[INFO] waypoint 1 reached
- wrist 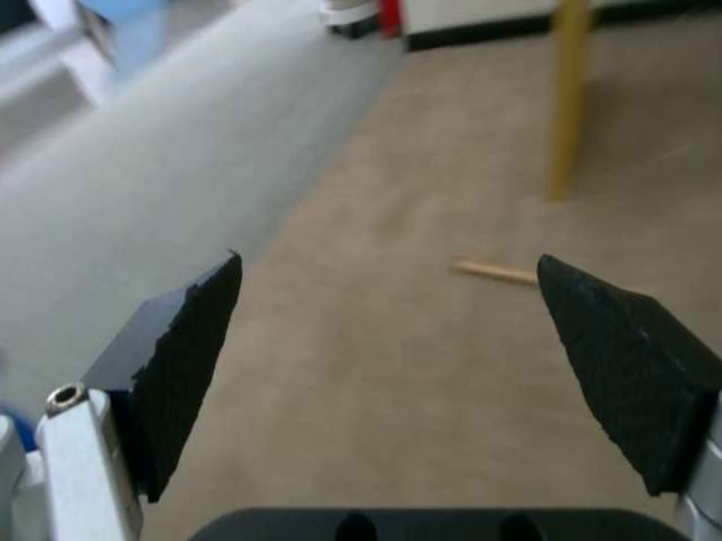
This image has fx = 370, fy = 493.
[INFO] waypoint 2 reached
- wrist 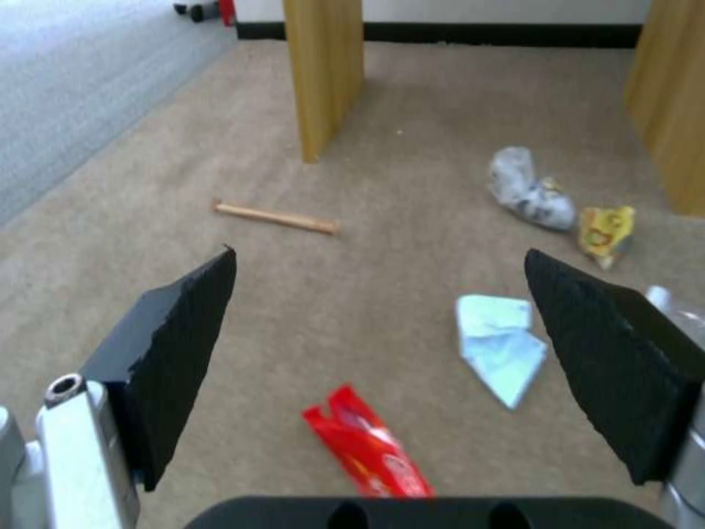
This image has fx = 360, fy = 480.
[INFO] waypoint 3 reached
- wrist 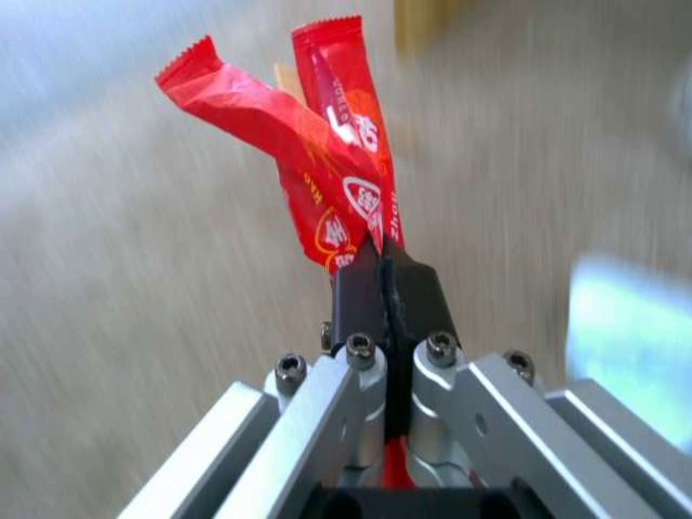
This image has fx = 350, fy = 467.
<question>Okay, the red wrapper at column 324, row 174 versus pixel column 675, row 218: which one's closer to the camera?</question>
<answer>the red wrapper at column 324, row 174</answer>
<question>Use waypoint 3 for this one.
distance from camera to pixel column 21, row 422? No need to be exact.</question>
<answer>Approximately 314 mm.</answer>
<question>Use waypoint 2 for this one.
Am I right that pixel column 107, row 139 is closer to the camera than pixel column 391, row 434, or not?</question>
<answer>No</answer>
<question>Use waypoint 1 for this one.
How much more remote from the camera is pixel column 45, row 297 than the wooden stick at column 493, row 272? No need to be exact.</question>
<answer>About 384 mm.</answer>
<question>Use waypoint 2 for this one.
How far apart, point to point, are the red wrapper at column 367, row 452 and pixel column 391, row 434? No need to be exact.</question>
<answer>About 29 mm apart.</answer>
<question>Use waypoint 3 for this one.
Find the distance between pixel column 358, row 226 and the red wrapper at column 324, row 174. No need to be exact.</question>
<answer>I'd say 21 mm.</answer>
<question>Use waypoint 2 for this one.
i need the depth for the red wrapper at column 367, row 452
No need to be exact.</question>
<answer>It's roughly 364 mm from the lens.</answer>
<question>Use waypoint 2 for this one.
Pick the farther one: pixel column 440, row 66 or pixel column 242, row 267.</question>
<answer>Pixel column 440, row 66 lies farther out.</answer>
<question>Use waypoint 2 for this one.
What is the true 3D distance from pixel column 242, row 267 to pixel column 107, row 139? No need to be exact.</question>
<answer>My estimate is 637 mm.</answer>
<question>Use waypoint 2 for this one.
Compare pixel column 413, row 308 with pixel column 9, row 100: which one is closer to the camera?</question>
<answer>Pretty sure it's pixel column 413, row 308.</answer>
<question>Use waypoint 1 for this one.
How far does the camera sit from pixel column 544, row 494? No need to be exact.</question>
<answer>Depth: 381 mm.</answer>
